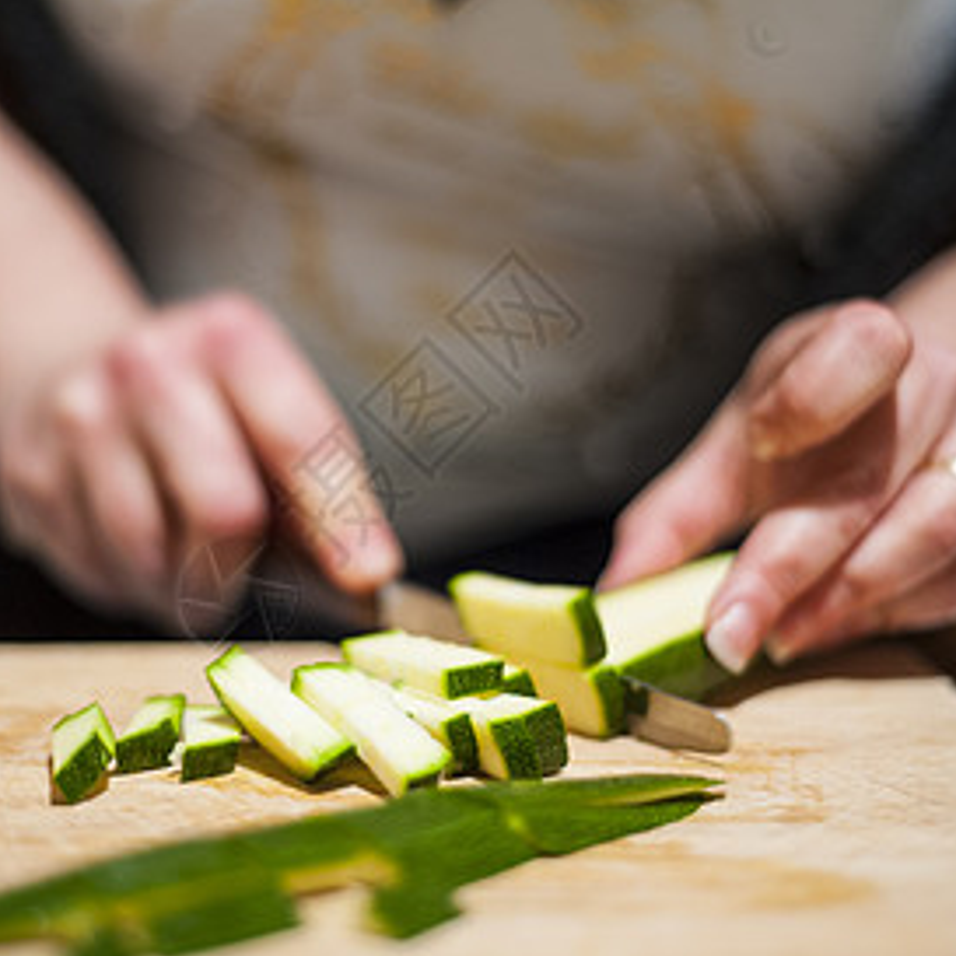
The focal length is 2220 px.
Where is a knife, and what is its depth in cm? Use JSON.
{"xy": [449, 628], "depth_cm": 50.9}
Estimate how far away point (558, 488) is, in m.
0.586
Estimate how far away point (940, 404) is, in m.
0.515
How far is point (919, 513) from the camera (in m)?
0.510
